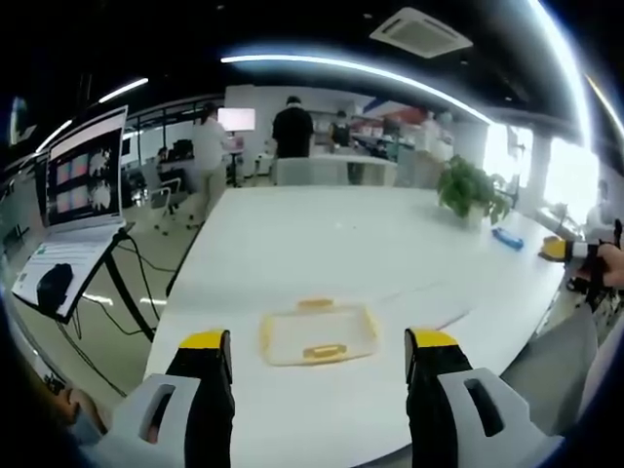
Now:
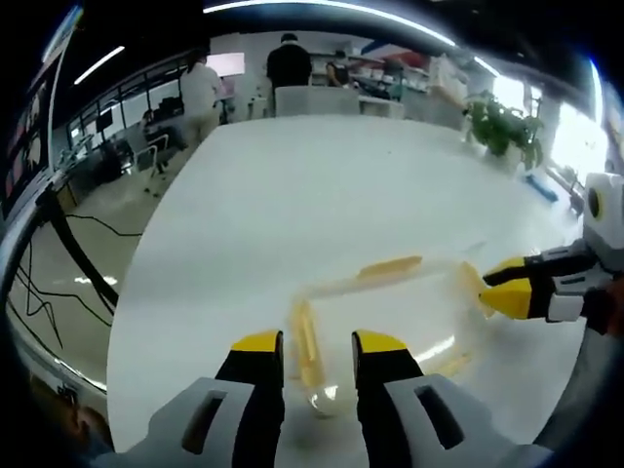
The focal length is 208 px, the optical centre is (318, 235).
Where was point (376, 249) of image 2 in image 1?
[317, 296]
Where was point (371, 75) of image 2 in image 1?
[372, 134]
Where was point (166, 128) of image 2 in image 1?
[178, 169]
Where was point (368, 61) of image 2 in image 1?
[368, 120]
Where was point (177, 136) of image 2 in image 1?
[188, 180]
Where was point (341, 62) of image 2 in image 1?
[343, 122]
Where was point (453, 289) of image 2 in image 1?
[359, 321]
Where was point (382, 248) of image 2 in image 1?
[321, 295]
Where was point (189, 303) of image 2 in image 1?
[211, 314]
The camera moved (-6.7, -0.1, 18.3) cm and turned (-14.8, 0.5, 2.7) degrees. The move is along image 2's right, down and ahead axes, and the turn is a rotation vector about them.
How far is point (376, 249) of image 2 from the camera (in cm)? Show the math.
Match in image 1: (317, 296)
Lens distortion: small
Corrected for the turn = (317, 296) rotated by (14.8, -0.5, -2.7) degrees = (317, 241)
Shift in x = 317 - 376 = -59 px
Pixels from centre = 317 - 318 = -1 px
Depth = (focal length * move right - pixels from centre * move ahead) / shift = (208 * (-6.7) - (-1) * 18.3) / (-59) = (-1393.6 - (-18.3)) / (-59) = -1375.3 / (-59) = 23.3 cm
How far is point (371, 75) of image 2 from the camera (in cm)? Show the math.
Match in image 1: (372, 134)
Lens distortion: too large to triangulate
Estimated depth: about 281.9 cm
